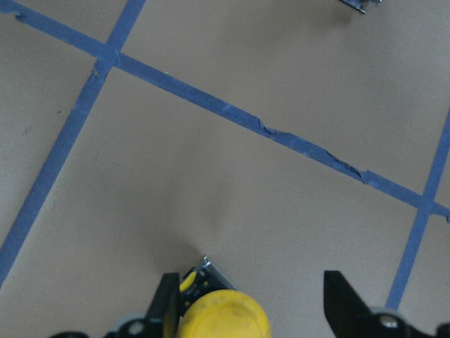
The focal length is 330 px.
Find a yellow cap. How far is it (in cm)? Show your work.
Pixel: (223, 313)
Opposite edges: (185, 313), (265, 313)
Size in the image = 265 - 185 = 80 px
Physical size: about 3.6 cm
Depth = focal length * physical size / size in the image = 330 * 3.6 / 80 = 14.8 cm
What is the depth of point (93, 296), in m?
0.195
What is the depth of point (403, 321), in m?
0.106
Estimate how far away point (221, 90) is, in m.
0.215
